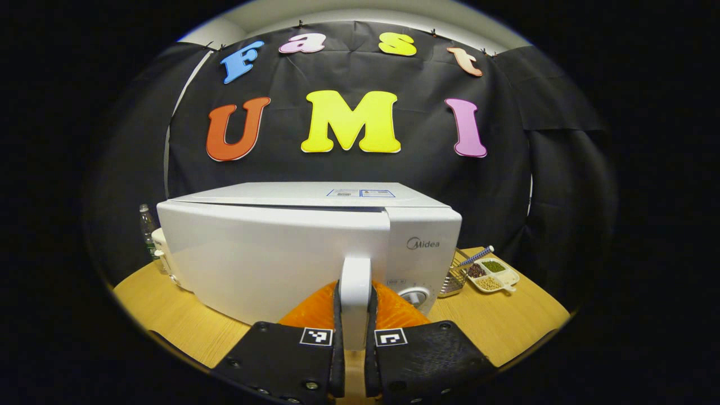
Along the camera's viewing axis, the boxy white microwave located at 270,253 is 14.4cm out.
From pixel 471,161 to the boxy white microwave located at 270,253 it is 74.6cm.
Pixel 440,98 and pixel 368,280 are 80.5cm apart.
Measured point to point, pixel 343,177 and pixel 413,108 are 41.7cm apart.
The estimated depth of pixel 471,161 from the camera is 59.8cm.
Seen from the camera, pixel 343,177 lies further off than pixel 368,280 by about 49.4cm.
